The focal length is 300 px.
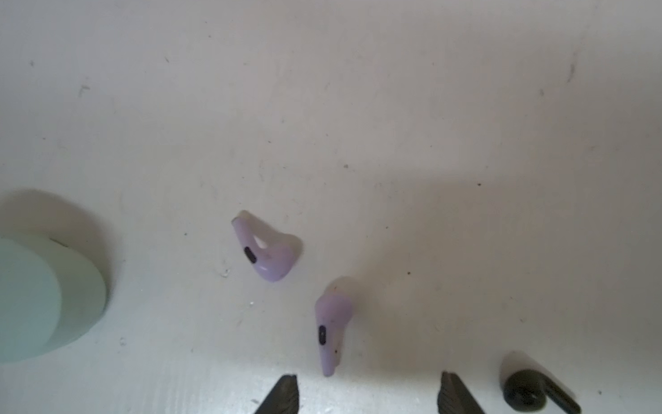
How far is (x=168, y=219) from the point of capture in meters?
0.149

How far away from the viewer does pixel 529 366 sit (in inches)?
4.71

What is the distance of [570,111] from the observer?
13.0 centimetres

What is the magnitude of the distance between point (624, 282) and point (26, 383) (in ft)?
0.878

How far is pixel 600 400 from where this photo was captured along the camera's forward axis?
114mm

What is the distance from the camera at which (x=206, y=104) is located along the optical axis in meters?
0.154

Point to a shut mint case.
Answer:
(6,291)

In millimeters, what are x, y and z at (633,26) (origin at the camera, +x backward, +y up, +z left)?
(-131, 82, -145)

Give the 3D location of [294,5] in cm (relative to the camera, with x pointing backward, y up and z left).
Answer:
(-15.5, 9.2, 1.7)

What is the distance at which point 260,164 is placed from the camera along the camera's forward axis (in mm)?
147

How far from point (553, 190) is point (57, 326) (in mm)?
208

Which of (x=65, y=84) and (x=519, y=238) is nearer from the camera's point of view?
(x=519, y=238)

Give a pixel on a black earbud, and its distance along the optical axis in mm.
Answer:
[534, 394], 110 mm

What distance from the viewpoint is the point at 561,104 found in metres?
0.131

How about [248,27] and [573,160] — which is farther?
[248,27]

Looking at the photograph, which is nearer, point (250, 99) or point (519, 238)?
point (519, 238)

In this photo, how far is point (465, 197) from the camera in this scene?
13.2 centimetres

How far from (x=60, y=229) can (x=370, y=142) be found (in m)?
0.147

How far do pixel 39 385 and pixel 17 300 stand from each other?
0.048 m
